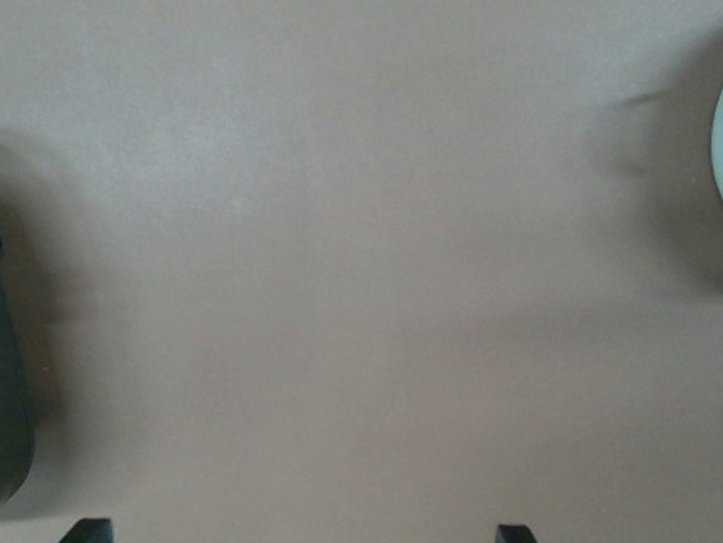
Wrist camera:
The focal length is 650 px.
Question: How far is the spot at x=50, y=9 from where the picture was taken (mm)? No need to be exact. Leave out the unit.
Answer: 601

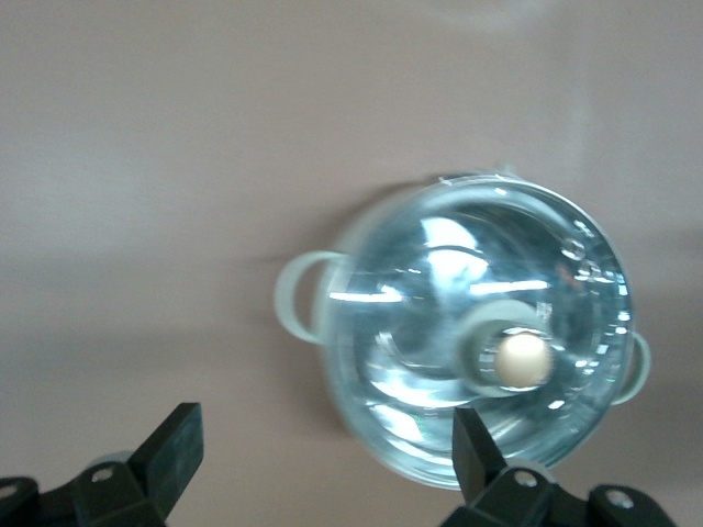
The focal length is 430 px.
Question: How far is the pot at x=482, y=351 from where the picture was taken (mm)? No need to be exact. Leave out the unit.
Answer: 267

